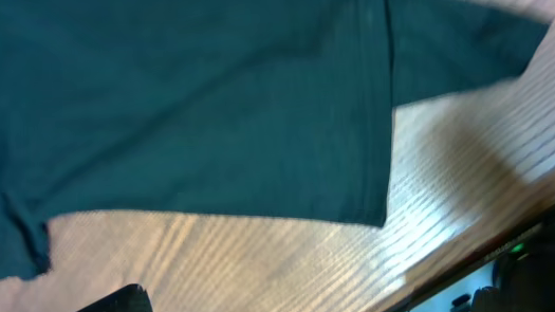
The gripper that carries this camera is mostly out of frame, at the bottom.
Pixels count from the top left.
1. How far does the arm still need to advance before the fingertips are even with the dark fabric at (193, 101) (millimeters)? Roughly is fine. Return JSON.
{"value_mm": 223}
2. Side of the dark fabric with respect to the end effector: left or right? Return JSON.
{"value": "left"}
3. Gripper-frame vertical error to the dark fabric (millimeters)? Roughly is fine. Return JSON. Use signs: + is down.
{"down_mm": -10}
